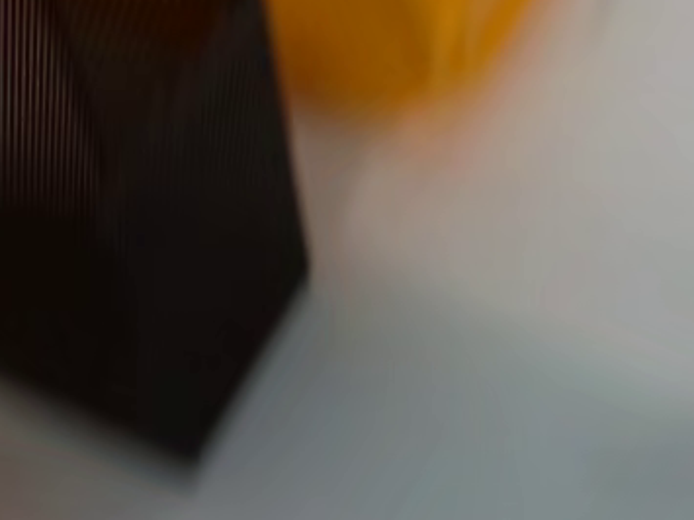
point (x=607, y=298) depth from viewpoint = 32 cm
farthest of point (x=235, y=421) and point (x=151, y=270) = point (x=235, y=421)
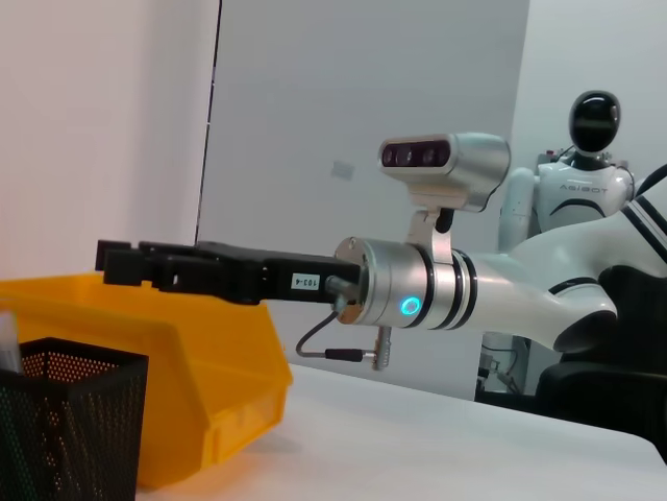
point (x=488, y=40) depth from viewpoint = 76 cm
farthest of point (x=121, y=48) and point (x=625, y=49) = point (x=625, y=49)
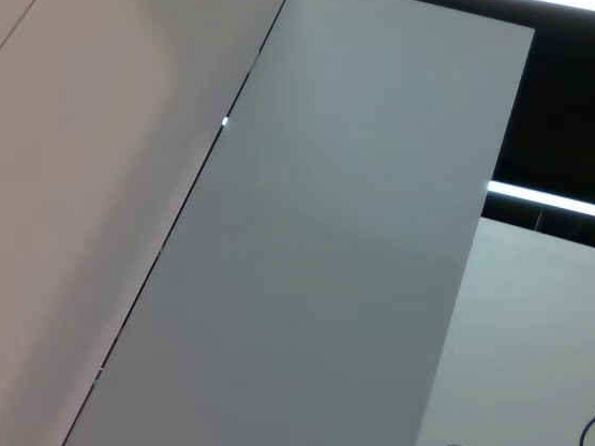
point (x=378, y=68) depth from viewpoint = 99 cm
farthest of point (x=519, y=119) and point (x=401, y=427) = point (x=519, y=119)
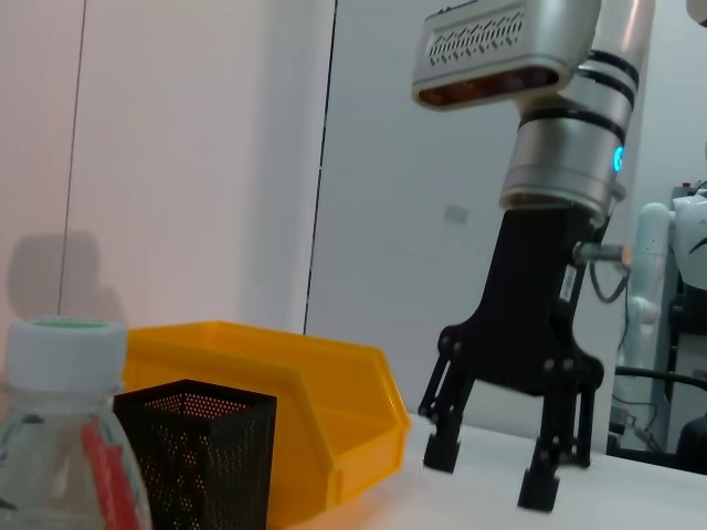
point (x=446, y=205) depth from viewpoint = 84 cm
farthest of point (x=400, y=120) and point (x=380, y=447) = point (x=400, y=120)
